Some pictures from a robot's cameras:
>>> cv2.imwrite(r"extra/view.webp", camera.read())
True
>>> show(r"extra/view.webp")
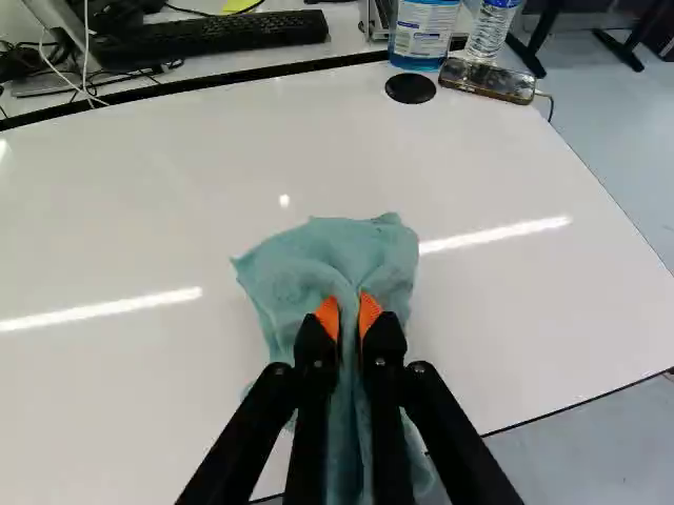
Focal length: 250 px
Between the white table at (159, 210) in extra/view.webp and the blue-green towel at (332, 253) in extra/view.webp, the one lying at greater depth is the white table.
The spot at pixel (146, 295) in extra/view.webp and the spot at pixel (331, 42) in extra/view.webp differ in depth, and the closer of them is the spot at pixel (146, 295) in extra/view.webp.
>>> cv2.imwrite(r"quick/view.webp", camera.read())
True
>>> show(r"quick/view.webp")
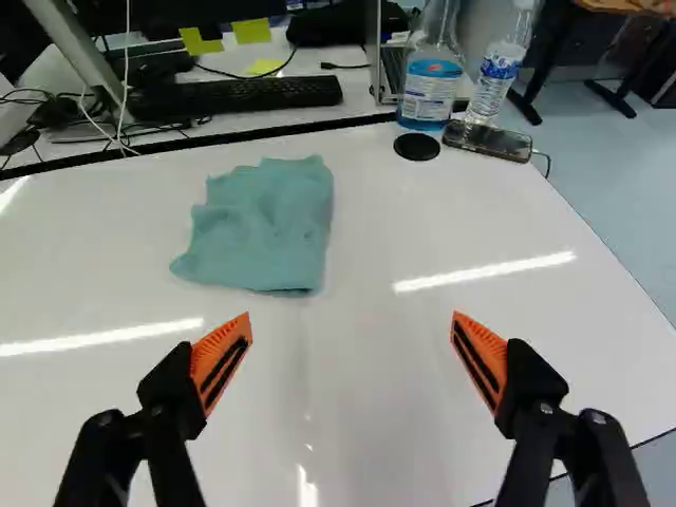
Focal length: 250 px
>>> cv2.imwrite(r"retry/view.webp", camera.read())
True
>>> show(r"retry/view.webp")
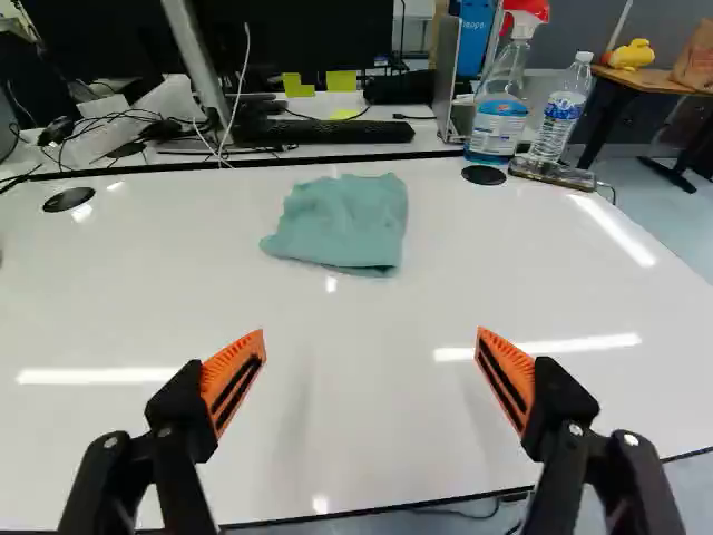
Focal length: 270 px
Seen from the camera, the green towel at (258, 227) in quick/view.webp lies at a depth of 35.4 centimeters.
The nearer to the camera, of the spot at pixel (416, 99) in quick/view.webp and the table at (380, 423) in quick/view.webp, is the table at (380, 423) in quick/view.webp.
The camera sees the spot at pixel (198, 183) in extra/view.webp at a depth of 35.1 centimeters.
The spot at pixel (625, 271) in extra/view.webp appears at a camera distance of 29.0 centimeters.
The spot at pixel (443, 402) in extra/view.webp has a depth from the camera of 10.6 centimeters.
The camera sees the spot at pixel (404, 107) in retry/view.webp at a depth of 87.5 centimeters.
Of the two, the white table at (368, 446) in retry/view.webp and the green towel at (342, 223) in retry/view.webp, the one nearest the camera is the white table.
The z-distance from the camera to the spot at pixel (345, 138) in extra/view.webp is 39.1 centimeters.
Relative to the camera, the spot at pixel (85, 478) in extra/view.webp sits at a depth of 20.4 centimeters.
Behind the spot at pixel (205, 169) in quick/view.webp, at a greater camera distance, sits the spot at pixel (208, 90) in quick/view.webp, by 9.5 centimeters.
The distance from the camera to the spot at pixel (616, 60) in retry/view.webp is 134.1 centimeters.
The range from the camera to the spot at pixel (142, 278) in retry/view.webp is 33.7 centimeters.
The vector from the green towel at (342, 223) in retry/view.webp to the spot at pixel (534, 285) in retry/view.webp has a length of 27.5 centimeters.
